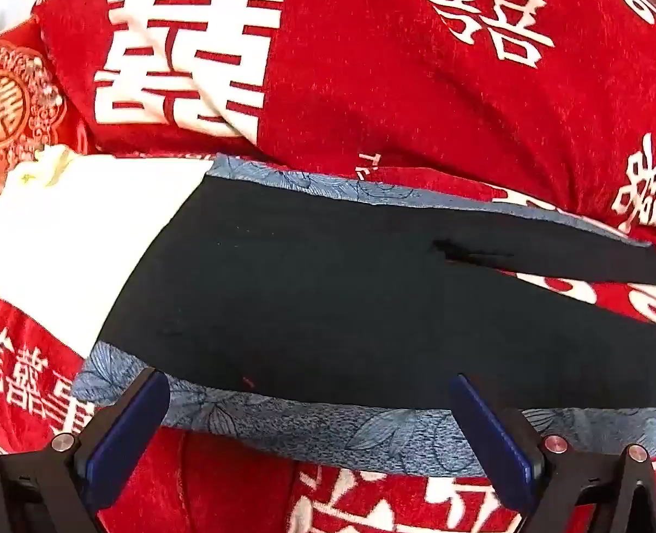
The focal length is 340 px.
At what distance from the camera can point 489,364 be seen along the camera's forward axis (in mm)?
231

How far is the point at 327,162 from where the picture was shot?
478 mm

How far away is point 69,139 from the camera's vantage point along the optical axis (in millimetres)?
388

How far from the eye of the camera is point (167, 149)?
1.434ft

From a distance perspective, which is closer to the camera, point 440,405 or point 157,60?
point 440,405

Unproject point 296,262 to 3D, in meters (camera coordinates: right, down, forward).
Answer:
(-0.026, -0.004, 0.283)

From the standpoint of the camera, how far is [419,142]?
450 millimetres

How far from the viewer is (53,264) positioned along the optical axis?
240 mm

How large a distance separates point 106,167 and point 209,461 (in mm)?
378

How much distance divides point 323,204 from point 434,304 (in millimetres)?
165

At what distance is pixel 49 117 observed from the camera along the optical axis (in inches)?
14.20

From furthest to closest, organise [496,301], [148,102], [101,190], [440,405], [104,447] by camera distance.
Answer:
[148,102], [101,190], [496,301], [440,405], [104,447]

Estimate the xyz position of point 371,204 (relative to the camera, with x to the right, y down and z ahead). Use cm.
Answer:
(5.1, -7.2, 38.4)

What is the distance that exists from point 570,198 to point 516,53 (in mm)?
275

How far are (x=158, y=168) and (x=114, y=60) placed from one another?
0.675 ft

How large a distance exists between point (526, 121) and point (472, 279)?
0.32 metres

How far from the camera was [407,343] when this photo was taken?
0.24 m

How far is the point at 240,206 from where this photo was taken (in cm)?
32.9

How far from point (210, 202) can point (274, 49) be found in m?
0.24

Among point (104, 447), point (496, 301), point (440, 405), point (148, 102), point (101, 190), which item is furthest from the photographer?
point (148, 102)

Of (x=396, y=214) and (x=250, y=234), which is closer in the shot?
(x=250, y=234)

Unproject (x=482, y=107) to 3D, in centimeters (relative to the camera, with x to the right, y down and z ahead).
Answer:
(22.5, -22.8, 41.2)
